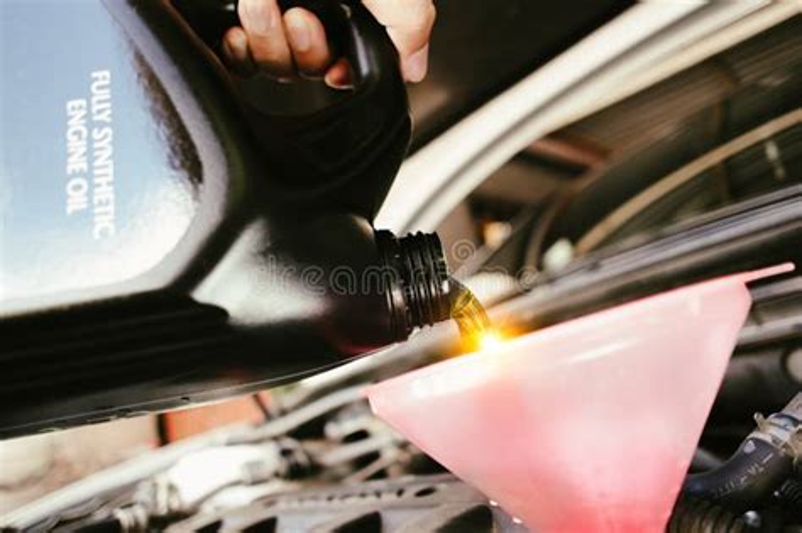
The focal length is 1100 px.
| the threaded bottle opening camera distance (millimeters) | 478 |
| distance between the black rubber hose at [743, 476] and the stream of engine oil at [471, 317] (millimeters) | 133 |
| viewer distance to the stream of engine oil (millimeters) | 490 |
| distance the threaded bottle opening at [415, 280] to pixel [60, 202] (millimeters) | 156 |
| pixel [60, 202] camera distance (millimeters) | 473 |
